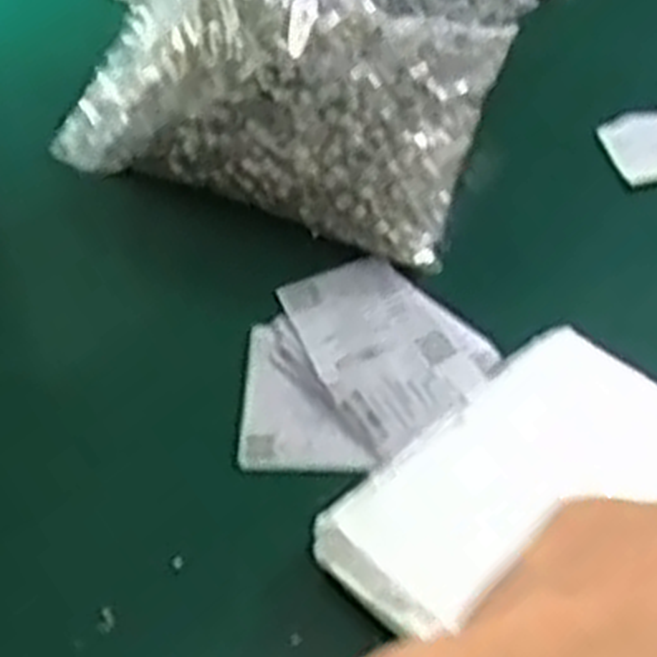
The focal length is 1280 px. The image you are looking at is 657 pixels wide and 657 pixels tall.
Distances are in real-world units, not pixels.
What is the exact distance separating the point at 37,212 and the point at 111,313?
0.270 ft

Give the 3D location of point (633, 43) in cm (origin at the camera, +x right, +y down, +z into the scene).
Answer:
(22.4, -20.9, 92.1)

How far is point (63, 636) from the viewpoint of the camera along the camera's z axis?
1.891ft

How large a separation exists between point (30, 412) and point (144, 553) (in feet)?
0.37

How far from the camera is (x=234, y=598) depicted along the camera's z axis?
0.57 meters

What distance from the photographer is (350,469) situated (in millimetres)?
602

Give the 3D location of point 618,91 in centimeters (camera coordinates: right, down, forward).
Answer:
(20.5, -16.7, 88.8)

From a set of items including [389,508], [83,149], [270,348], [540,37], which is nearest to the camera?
[389,508]

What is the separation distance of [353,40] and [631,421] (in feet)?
0.84

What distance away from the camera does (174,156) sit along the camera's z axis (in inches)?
27.16

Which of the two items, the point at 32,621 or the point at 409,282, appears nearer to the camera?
the point at 32,621

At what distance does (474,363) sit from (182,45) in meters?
0.24

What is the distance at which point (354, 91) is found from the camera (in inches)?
26.18

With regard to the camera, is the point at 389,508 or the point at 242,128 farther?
the point at 242,128

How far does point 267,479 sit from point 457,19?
302 mm

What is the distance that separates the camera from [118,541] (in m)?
0.60

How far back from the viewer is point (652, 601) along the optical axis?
25.4cm

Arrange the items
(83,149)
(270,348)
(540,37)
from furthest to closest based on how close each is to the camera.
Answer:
(540,37) → (83,149) → (270,348)

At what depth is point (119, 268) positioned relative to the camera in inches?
27.60

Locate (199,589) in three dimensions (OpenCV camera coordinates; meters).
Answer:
(-0.056, 0.113, 0.575)

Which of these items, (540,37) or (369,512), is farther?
(540,37)

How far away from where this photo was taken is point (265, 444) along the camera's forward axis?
0.61 meters

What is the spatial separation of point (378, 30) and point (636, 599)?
0.49 m
